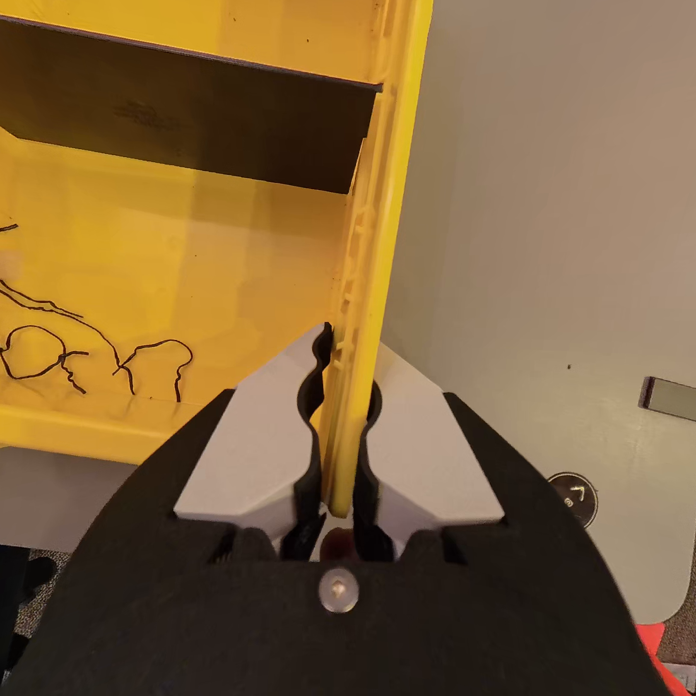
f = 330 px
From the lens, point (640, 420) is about 20 centimetres away.
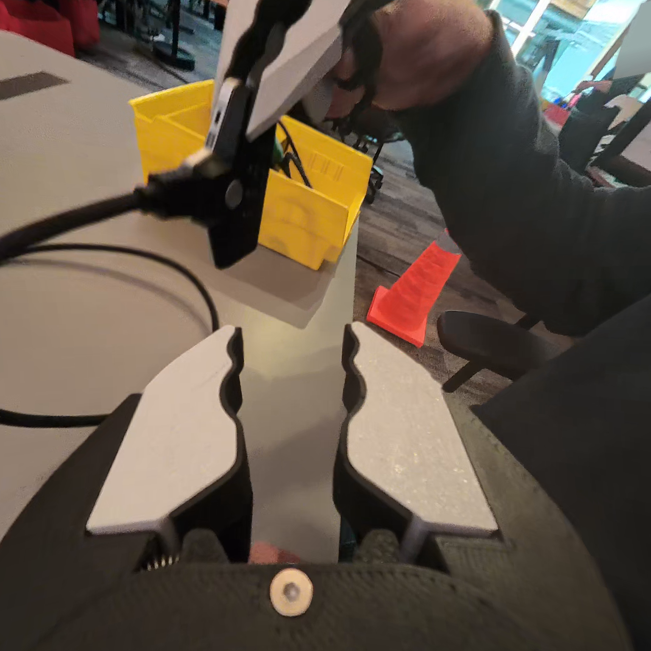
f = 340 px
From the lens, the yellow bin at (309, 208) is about 43 centimetres away.
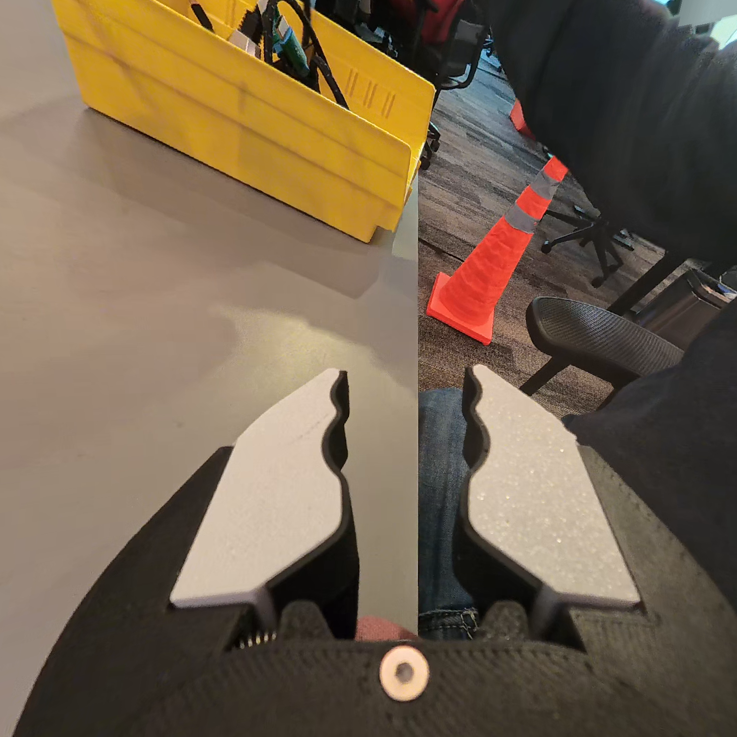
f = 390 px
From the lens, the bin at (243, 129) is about 36 centimetres away.
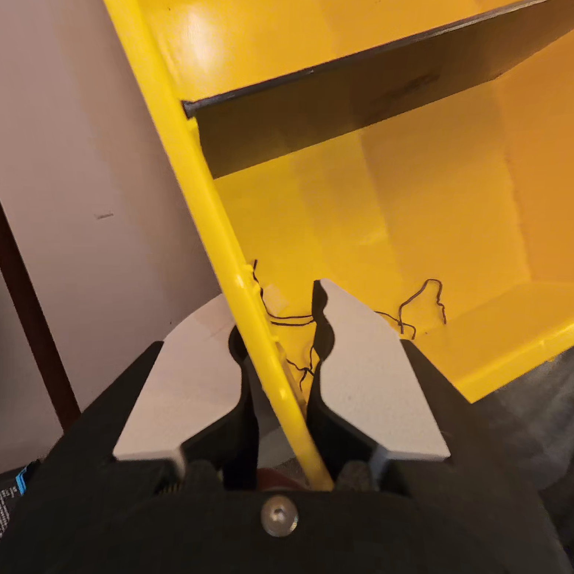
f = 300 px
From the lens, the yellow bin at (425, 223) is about 19 centimetres away.
